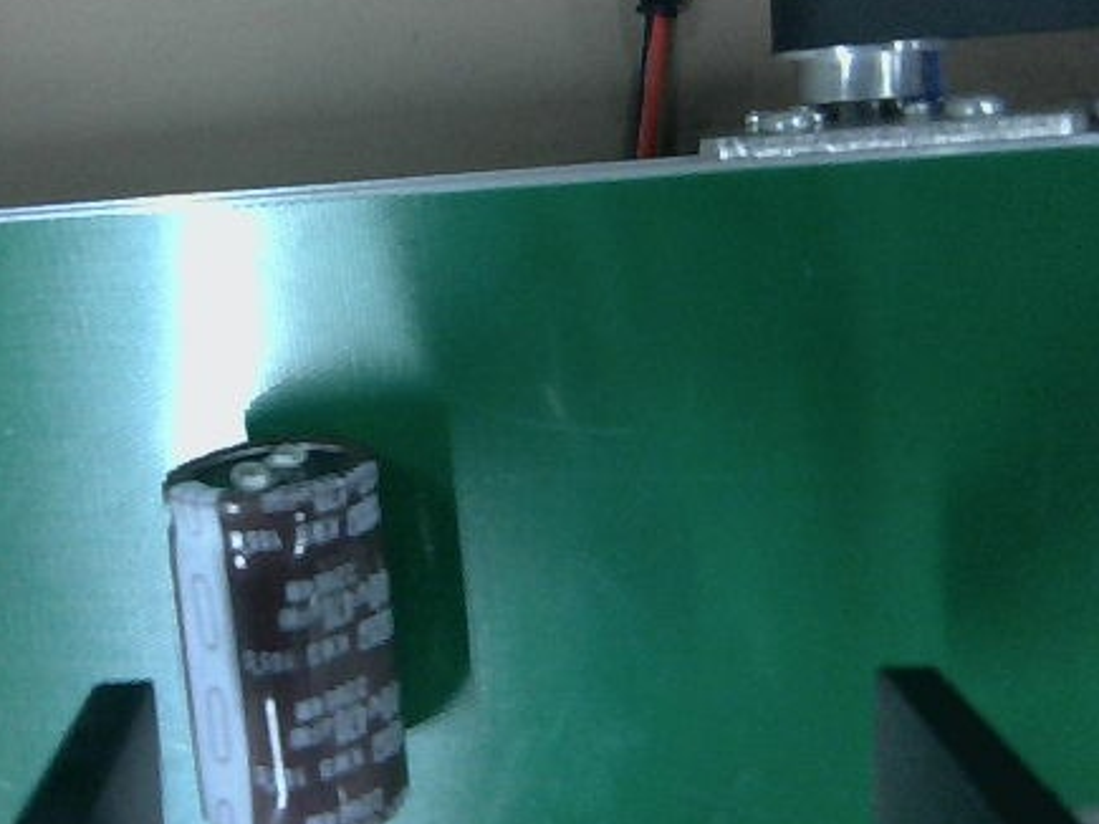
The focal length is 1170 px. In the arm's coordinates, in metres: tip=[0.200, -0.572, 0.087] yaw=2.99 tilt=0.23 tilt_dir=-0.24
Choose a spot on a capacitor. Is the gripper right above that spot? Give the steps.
Capacitor: pixel (281, 592)
Spot straight below the gripper: (530, 637)
Offset right in the image ≈ -0.030 m
Offset up in the image ≈ 0.015 m
Image right, in the arm's axes = (cos(yaw), sin(yaw)) = (cos(2.99), sin(2.99)) = (-0.989, 0.151)
Image up, in the arm's axes = (-sin(yaw), cos(yaw)) = (-0.151, -0.989)
Move = offset right × image right + offset up × image up = -0.030 × (-0.989, 0.151) + 0.015 × (-0.151, -0.989) = (0.027, -0.019) m
Target = tip + move = (0.200, -0.572) + (0.027, -0.019) = (0.227, -0.591) m
Length of the move = √(0.027² + (-0.019)²) = 0.033 m
Lined up (within 0.02 m)? 0.033 ≥ 0.02, so no
